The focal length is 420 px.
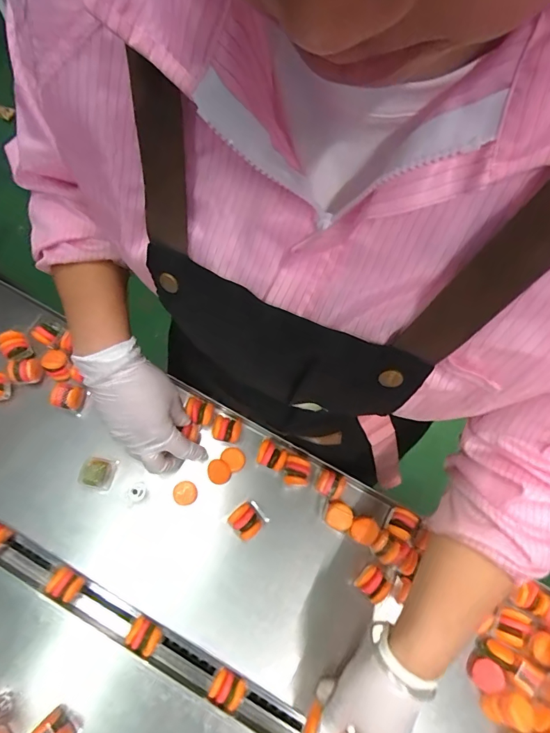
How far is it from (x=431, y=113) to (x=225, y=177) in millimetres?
127

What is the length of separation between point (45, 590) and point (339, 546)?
1.050 feet

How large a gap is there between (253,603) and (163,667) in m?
0.110

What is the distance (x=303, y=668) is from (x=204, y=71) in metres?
0.500

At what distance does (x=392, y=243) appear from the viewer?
0.781 feet

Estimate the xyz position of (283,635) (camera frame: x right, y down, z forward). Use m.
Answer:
(0.009, 0.281, 0.439)

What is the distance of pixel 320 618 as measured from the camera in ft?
1.464

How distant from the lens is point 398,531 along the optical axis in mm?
463

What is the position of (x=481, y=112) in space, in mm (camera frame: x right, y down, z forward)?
(83, -103, 170)

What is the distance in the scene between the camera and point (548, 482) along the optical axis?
317 mm

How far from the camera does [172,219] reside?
0.269 meters

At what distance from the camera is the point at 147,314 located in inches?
25.03

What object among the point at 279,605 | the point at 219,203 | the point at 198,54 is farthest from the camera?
the point at 279,605

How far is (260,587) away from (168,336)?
374 mm

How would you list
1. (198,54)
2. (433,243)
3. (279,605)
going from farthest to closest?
(279,605), (433,243), (198,54)

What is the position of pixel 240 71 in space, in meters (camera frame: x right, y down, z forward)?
(-0.016, -0.133, 0.190)

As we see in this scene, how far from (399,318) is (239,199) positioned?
0.125 meters

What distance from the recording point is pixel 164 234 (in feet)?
0.911

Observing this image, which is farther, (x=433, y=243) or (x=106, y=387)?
(x=106, y=387)

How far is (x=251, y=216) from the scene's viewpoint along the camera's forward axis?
0.268 metres

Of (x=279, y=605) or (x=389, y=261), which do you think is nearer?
(x=389, y=261)

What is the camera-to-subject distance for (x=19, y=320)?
875mm
